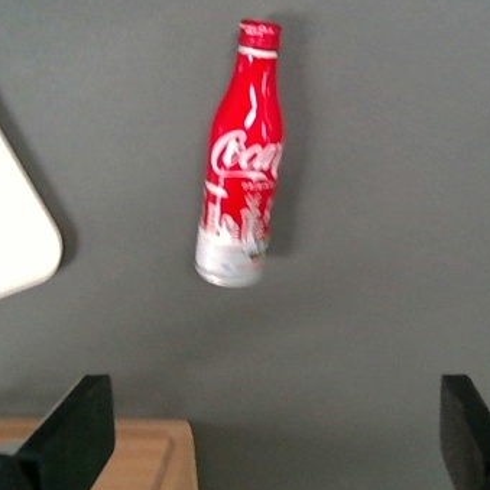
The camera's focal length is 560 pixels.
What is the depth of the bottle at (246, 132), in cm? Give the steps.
Physical size ≈ 18.7 cm
Edge pixels: (229, 287), (259, 21)
Size in pixels = √((259 − 229)² + (287 − 21)²) = 268 px
Depth = focal length × physical size / size in pixels = 560 × 18.7 / 268 = 39.1 cm
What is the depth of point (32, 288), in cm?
45.8
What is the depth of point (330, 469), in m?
0.521
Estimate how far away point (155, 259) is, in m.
0.450
